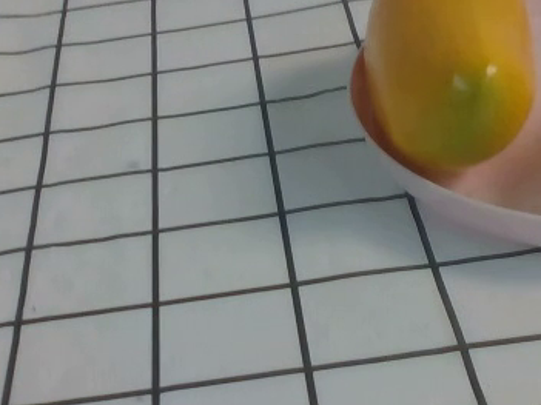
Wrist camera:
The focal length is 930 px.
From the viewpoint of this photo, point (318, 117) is 411 millimetres away.
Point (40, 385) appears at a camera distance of 305 millimetres.
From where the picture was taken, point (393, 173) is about 346 millimetres away.
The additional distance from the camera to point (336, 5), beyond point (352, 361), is 198 millimetres.
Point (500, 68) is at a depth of 314 millimetres.
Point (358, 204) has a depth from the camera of 359 millimetres.
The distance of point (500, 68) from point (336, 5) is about 192 millimetres.
